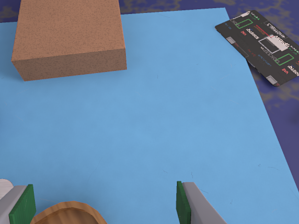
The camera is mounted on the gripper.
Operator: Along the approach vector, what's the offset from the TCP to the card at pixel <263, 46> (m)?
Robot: 0.134
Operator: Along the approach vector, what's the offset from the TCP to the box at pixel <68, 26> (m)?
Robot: 0.120
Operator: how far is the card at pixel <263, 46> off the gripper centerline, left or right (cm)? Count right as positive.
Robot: 14.0
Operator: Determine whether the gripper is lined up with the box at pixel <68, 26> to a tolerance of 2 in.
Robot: No.
